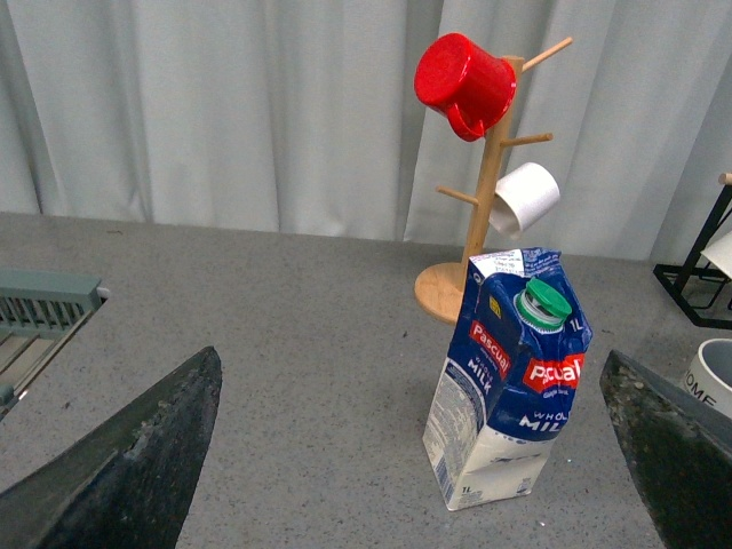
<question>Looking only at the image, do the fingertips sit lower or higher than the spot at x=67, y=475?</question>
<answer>Higher.</answer>
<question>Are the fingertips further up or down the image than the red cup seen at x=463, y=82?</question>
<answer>Down.</answer>
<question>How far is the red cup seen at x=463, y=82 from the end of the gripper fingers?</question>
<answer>About 35.6 centimeters.</answer>
